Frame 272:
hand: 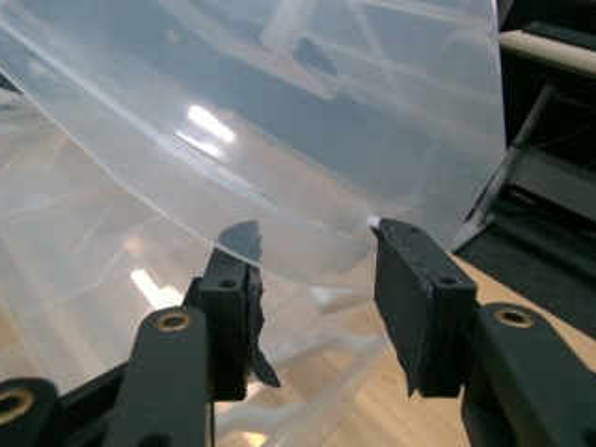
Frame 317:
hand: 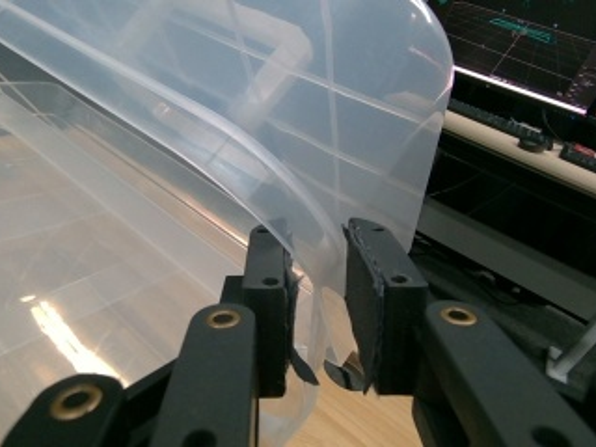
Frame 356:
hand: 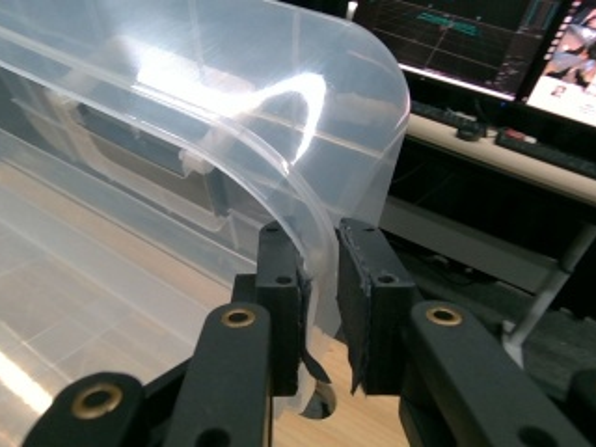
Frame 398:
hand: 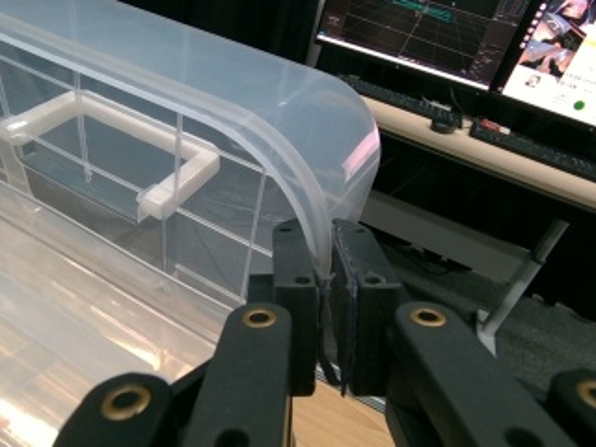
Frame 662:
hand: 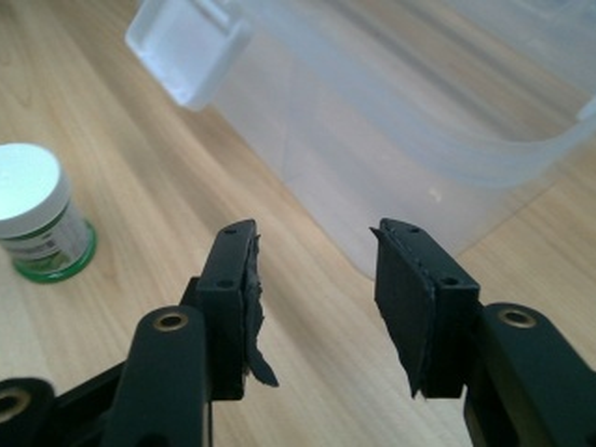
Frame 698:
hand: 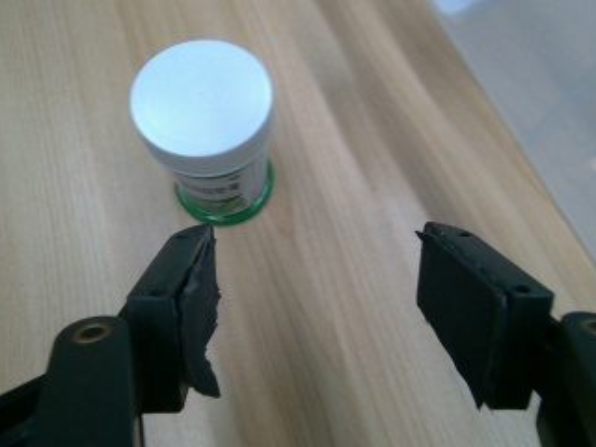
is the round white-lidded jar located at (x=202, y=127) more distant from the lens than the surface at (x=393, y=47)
no
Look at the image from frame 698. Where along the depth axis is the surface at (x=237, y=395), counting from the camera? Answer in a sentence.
The camera sees the surface at (x=237, y=395) at a depth of 14 centimeters.
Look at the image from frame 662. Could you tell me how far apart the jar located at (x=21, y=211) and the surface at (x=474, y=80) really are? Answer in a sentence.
Between the jar located at (x=21, y=211) and the surface at (x=474, y=80), the distance is 31 centimeters.
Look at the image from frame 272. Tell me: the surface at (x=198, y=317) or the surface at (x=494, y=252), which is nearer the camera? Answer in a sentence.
Weighing the surface at (x=198, y=317) against the surface at (x=494, y=252) for camera distance, the nearer is the surface at (x=198, y=317).
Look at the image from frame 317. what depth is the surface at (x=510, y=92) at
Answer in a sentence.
The camera is separated from the surface at (x=510, y=92) by 138 centimeters.
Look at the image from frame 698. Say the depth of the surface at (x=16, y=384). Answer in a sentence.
Along the camera's viewing axis, the surface at (x=16, y=384) is 13 centimeters out.
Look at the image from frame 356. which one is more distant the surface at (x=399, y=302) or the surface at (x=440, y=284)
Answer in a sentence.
Comparing the surface at (x=440, y=284) and the surface at (x=399, y=302), the more distant object is the surface at (x=440, y=284).
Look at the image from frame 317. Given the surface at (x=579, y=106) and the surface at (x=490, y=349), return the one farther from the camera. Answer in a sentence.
Between the surface at (x=579, y=106) and the surface at (x=490, y=349), the one lying at greater depth is the surface at (x=579, y=106).
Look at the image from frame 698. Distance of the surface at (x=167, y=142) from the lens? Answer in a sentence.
Along the camera's viewing axis, the surface at (x=167, y=142) is 11 centimeters out.
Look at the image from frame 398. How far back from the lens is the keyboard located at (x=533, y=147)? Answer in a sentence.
The keyboard located at (x=533, y=147) is at a depth of 122 centimeters.
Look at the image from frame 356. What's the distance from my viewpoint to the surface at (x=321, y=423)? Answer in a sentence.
The picture puts the surface at (x=321, y=423) at a depth of 35 centimeters.
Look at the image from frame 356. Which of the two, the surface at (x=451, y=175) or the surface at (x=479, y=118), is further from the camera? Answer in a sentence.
Of the surface at (x=451, y=175) and the surface at (x=479, y=118), the camera is farther from the surface at (x=451, y=175).
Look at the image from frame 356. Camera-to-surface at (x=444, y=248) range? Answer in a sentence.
In camera coordinates, the surface at (x=444, y=248) has a depth of 163 centimeters.
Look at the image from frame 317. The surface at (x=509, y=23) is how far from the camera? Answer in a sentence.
The camera's distance to the surface at (x=509, y=23) comes out to 134 centimeters.
